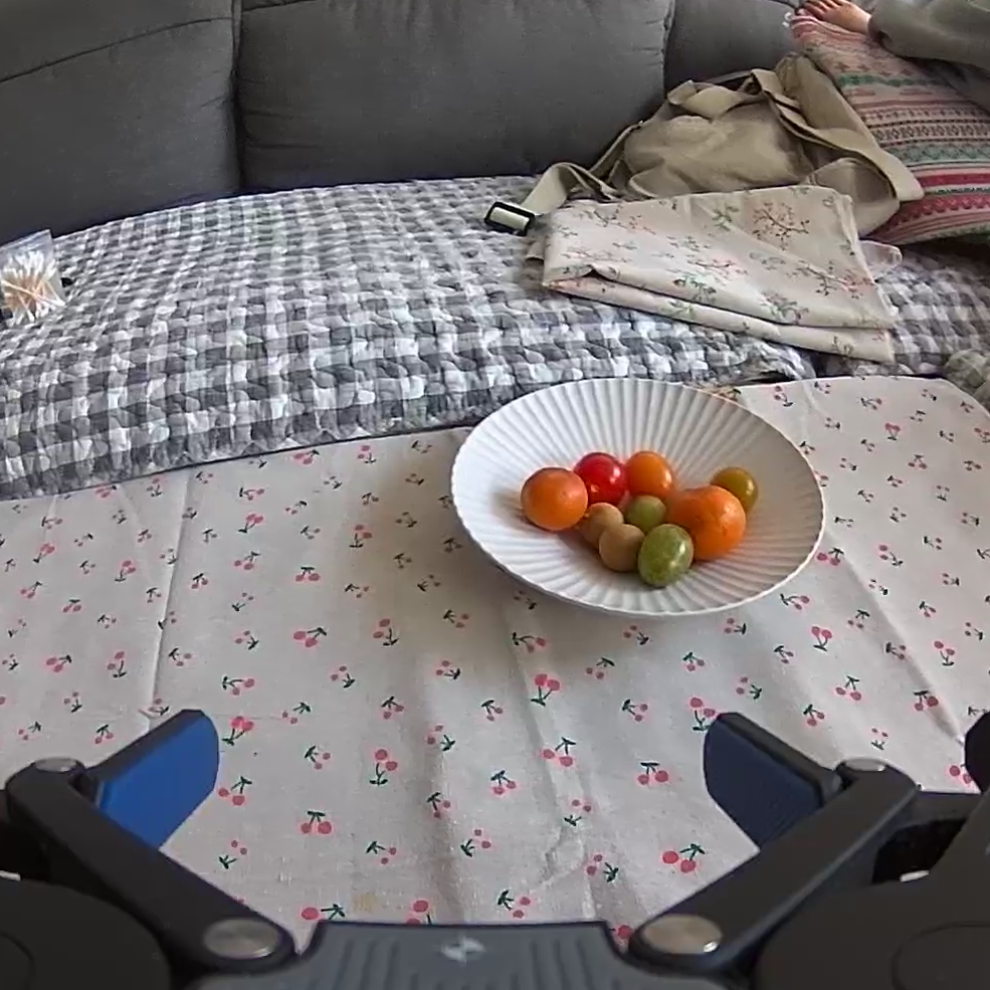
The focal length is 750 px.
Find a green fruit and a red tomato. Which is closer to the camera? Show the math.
Green fruit: at (664, 556), depth ~ 36.5 cm
Red tomato: at (599, 472), depth ~ 42.4 cm
Depths: 36.5 < 42.4
Closer to the camera: green fruit
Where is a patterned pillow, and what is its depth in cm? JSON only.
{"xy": [974, 159], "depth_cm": 56.3}
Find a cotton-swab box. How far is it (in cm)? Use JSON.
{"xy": [26, 279], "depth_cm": 59.2}
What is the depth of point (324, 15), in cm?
79.2
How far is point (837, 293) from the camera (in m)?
0.562
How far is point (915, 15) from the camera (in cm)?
58.6
